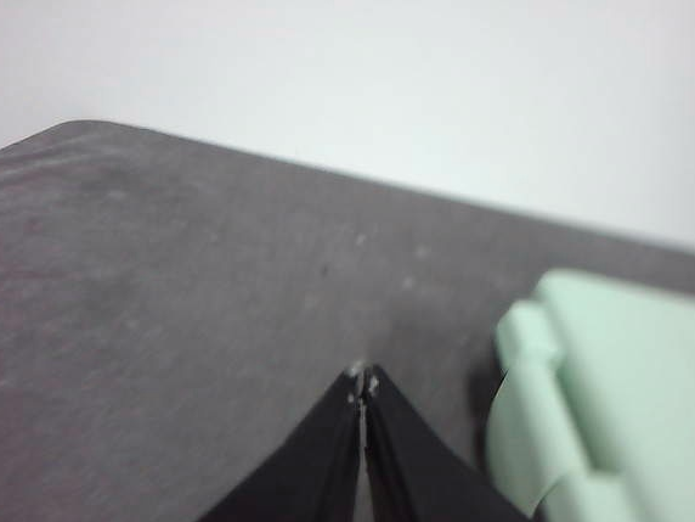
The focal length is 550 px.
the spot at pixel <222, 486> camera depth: 26.4 cm.
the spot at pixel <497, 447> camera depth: 29.5 cm.
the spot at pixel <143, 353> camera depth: 33.3 cm.
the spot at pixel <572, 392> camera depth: 26.0 cm.
